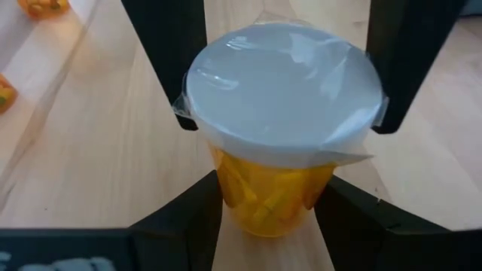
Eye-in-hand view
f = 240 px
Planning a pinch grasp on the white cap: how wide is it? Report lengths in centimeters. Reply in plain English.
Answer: The span of the white cap from edge to edge is 4.3 cm.
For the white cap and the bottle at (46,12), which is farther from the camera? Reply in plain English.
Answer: Comparing how far the white cap and the bottle at (46,12) are from the camera, the farther is the bottle.
